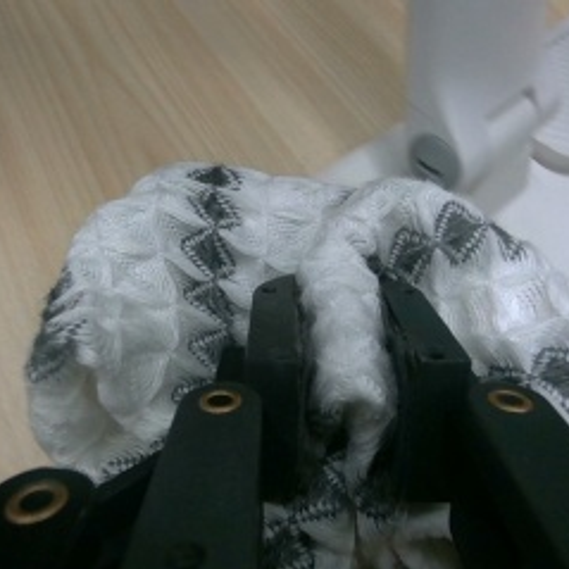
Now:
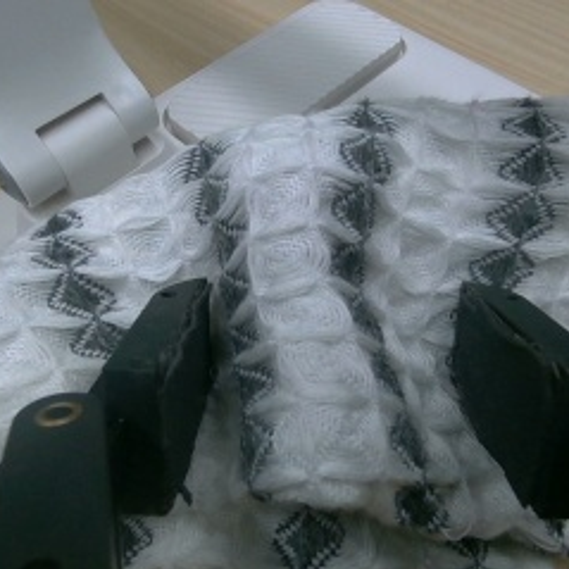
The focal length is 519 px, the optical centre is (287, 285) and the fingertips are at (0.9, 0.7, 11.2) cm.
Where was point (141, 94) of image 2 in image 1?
[556, 94]
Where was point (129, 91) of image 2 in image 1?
[550, 90]
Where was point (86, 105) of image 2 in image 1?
[518, 99]
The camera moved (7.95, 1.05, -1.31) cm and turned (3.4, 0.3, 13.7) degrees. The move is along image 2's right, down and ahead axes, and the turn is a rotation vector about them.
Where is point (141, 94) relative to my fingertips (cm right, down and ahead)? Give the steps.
In image 1: (556, 94)
Lens distortion: small
Corrected for the turn = (556, 94) rotated by (-3.4, -0.3, -13.7) degrees = (499, 72)
Shift in x = 499 − 141 = 358 px
Pixels from centre = 499 − 287 = 212 px
Depth = (focal length × move right − pixels from centre × move ahead) ÷ shift = (519 × 7.95 − 212 × (-1.31)) ÷ 358 = (4126.05 − (-277.72)) ÷ 358 = 4403.77 ÷ 358 = 12.3 cm
Right of the camera = (x − centre x) × depth ÷ focal length = (141 − 287) × 12.3 ÷ 519 = -3.5 cm
Down from the camera = (y − centre y) × depth ÷ focal length = (94 − 285) × 12.3 ÷ 519 = -4.5 cm
From the fingertips = (right, down, depth) − fingertips = (-3.5, -4.5, 12.3) − (0.9, 0.7, 11.2) = (-4.4, -5.2, 1.1) cm
Between the fingers? no
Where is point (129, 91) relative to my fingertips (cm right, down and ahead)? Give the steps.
In image 1: (550, 90)
Lens distortion: small
Corrected for the turn = (550, 90) rotated by (-3.4, -0.3, -13.7) degrees = (492, 70)
Shift in x = 492 − 129 = 363 px
Pixels from centre = 492 − 287 = 205 px
Depth = (focal length × move right − pixels from centre × move ahead) ÷ shift = (519 × 7.95 − 205 × (-1.31)) ÷ 363 = (4126.05 − (-268.55)) ÷ 363 = 4394.6 ÷ 363 = 12.1 cm
Right of the camera = (x − centre x) × depth ÷ focal length = (129 − 287) × 12.1 ÷ 519 = -3.7 cm
Down from the camera = (y − centre y) × depth ÷ focal length = (91 − 285) × 12.1 ÷ 519 = -4.5 cm
From the fingertips = (right, down, depth) − fingertips = (-3.7, -4.5, 12.1) − (0.9, 0.7, 11.2) = (-4.6, -5.2, 0.9) cm
Between the fingers? no
